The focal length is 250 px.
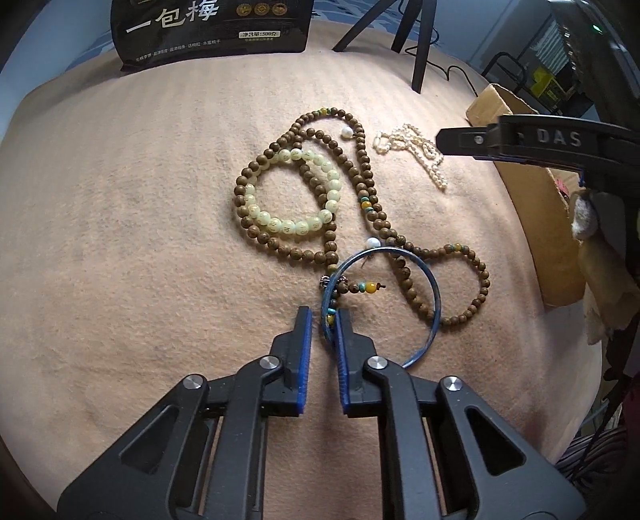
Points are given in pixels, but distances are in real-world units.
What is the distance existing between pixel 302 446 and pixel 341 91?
0.895 ft

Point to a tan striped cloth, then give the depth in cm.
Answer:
(120, 239), 11.1 cm

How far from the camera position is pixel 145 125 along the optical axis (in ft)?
0.47

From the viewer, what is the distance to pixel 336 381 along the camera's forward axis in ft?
0.37

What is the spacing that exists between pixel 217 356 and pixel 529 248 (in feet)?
0.92

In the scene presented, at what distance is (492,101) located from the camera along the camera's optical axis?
185 millimetres

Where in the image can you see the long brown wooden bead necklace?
(361, 168)

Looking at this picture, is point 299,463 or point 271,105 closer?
point 299,463

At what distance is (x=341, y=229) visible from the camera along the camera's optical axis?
14.3cm

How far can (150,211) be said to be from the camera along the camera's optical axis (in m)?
0.12

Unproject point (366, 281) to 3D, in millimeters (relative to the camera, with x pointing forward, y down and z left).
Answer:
(134, 16, -26)

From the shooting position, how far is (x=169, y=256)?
11.6cm

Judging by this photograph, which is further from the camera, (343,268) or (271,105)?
(271,105)

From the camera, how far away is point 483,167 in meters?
0.20

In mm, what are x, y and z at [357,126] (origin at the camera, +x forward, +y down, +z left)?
(175, -99, -29)

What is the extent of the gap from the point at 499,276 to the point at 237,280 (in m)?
0.19

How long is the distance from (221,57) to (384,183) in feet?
0.75

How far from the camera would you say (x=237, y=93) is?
0.560ft

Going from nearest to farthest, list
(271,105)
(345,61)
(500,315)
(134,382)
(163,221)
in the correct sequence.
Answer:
(134,382)
(163,221)
(500,315)
(271,105)
(345,61)
